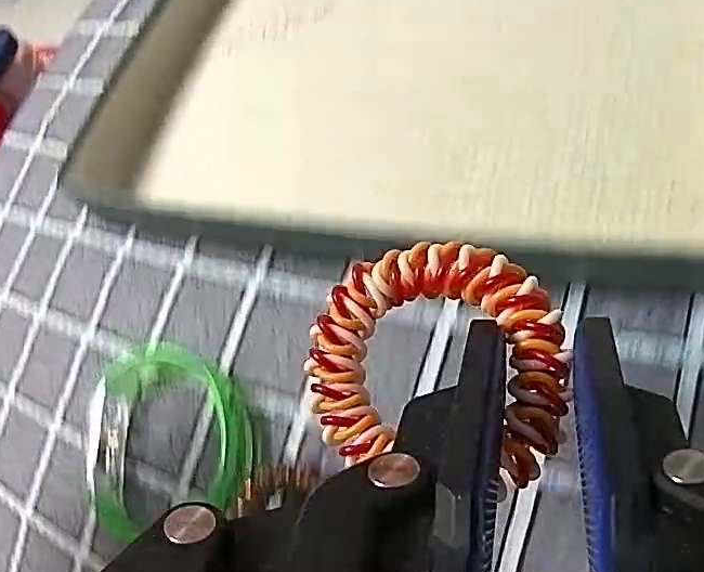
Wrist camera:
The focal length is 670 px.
The actual distance between the surface at (675, 443) and the surface at (62, 373) is close to 26.7 centimetres.
In camera coordinates, the surface at (675, 443) has a depth of 7.8 centimetres.
The range from the camera to the surface at (218, 314) is 25.6 centimetres.
The distance from the camera to the surface at (443, 555) is 7.0 centimetres.
For the surface at (52, 8) versus the surface at (62, 373), the deeper object is the surface at (52, 8).
A string stretched from the surface at (172, 477) to the surface at (218, 314) would measure 6.5 centimetres.
The surface at (172, 477) is at a depth of 23.7 centimetres.
From the surface at (52, 8) to the surface at (443, 555) it is 193.4 centimetres.
